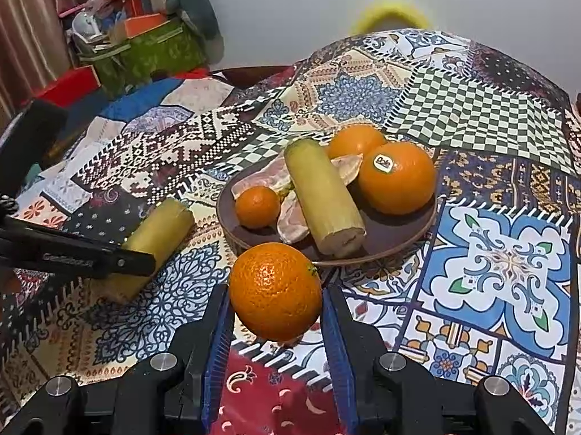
### Which side of the image would the dark brown round plate at column 388, row 233 move toward on its way to the orange at column 275, row 285, the left or the right?
Left

### Is the orange at column 275, row 285 more than 1 cm in width? Reply YES or NO.
YES

### In this image, would the white sticker be right or left of the orange at column 275, row 285?
Right

### Against the orange at column 275, row 285, is the white sticker farther from or nearer to the camera? Reply farther or closer.
Farther

